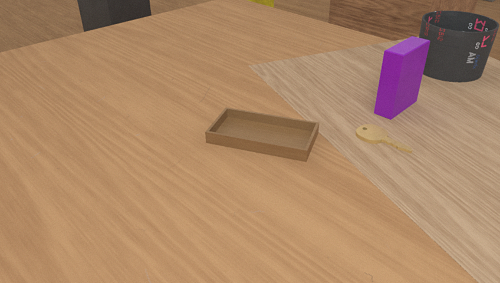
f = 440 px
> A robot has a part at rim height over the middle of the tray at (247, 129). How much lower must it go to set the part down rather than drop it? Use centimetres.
around 0.8cm
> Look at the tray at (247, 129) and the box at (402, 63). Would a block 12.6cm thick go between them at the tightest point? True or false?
false
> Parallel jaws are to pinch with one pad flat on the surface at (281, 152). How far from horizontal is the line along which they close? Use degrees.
around 0 degrees
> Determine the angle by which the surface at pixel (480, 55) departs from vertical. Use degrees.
around 3 degrees
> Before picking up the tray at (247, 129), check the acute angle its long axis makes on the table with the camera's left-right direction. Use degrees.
around 19 degrees
